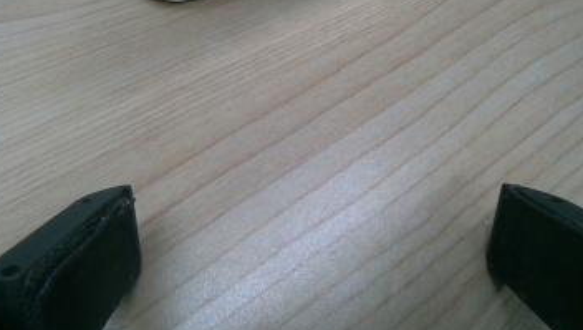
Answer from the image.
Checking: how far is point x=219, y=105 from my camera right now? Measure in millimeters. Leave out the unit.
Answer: 122
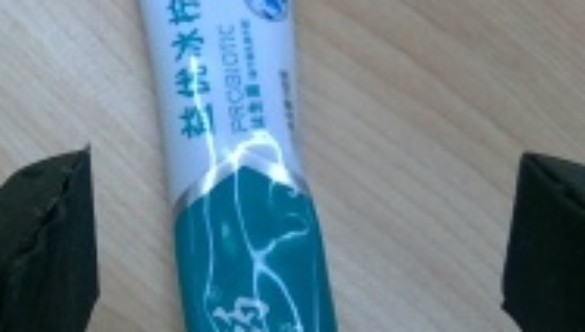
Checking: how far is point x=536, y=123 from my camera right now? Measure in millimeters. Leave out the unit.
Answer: 198
